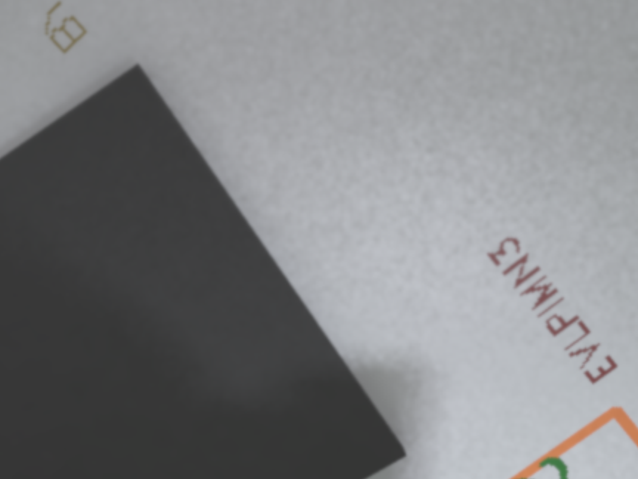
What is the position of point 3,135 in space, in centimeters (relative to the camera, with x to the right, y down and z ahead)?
(-5.4, -1.8, 12.5)

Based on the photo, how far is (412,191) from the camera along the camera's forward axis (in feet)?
0.448

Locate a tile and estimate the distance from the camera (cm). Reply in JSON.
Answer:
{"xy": [79, 361], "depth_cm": 13.6}

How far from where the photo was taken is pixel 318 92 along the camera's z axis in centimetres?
12.9

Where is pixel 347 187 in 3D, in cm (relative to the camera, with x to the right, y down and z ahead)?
(0.5, -0.9, 13.5)

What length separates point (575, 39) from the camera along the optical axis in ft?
0.430

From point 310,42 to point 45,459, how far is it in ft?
0.305

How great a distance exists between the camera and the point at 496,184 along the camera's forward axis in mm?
138

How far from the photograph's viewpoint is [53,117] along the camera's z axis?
12.5 centimetres

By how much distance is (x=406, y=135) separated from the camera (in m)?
0.133

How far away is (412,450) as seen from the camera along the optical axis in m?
0.154

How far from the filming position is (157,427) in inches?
5.61
